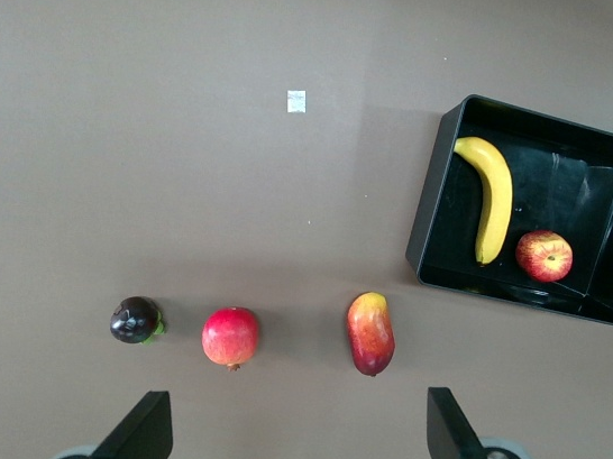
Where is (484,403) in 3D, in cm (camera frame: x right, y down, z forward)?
(28.7, 28.1, 68.1)

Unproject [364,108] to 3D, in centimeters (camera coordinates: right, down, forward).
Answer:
(8.1, -16.9, 60.6)

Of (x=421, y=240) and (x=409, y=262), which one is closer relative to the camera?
(x=421, y=240)

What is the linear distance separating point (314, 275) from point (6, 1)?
1.753 feet

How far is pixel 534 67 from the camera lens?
60.6 cm

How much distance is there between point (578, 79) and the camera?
24.02 inches

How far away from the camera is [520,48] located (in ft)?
1.973

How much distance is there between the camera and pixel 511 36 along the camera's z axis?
59.8cm

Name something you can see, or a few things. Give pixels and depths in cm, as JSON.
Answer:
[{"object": "banana", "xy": [492, 192], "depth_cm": 59.2}, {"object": "apple", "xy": [545, 256], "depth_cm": 57.6}]

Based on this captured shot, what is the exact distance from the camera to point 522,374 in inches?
26.61

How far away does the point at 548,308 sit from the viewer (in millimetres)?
578

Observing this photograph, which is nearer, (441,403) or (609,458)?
(441,403)

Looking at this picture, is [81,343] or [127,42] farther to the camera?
[81,343]

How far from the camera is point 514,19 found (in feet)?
1.953

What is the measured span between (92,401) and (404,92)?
641 mm

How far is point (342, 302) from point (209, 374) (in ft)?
0.747

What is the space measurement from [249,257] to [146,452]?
0.503 metres

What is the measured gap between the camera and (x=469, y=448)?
11.1 centimetres
